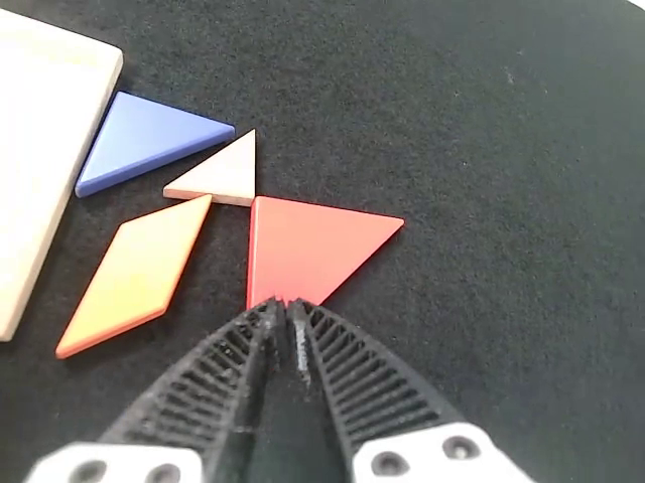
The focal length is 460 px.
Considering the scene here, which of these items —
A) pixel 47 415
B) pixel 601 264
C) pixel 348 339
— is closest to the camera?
pixel 348 339

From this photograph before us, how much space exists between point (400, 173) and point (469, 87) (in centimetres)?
8.1

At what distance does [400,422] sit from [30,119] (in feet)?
0.534

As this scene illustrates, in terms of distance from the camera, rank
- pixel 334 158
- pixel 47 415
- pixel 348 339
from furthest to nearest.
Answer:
pixel 334 158, pixel 47 415, pixel 348 339

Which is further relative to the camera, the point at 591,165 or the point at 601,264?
the point at 591,165

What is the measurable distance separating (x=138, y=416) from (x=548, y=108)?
0.274 metres

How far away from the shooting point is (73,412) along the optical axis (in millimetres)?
139

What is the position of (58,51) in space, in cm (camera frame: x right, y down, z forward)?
(-9.9, -7.0, 17.6)

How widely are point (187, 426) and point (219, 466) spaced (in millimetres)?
12

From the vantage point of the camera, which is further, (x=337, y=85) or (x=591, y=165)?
(x=591, y=165)

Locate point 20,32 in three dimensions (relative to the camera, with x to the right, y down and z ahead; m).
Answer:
(-0.112, -0.076, 0.172)

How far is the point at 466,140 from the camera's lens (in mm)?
240

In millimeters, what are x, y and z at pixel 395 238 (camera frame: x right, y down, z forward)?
(35, 2, 201)

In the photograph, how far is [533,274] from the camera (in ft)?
0.719

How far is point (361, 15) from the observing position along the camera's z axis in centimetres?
24.9

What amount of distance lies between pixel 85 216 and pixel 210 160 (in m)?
0.050

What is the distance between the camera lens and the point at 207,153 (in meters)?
0.187

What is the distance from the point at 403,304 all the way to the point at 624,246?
144mm

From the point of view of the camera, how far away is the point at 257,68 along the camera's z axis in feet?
0.694

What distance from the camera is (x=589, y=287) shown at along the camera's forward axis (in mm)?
228

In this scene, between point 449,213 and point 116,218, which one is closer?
point 116,218

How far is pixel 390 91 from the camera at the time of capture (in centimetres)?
23.5

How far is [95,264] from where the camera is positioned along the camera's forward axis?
0.157 meters
